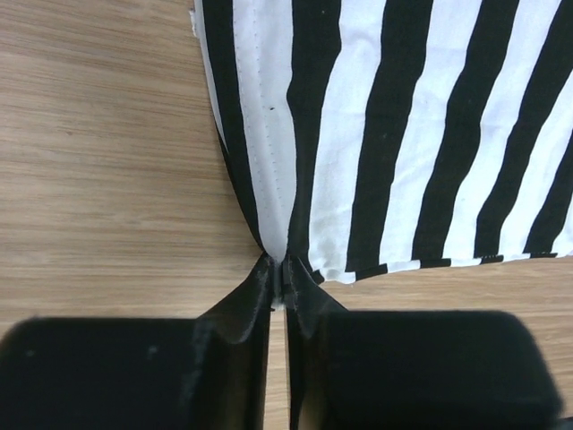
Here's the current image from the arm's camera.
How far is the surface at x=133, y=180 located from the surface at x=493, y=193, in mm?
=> Approximately 166 mm
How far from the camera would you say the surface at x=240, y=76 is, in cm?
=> Approximately 12.1 cm
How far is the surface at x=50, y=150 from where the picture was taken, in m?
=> Approximately 0.118 m
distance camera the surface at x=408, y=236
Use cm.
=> Approximately 17.1 cm
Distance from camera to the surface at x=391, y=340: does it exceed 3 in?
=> No
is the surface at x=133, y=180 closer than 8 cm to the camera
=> No
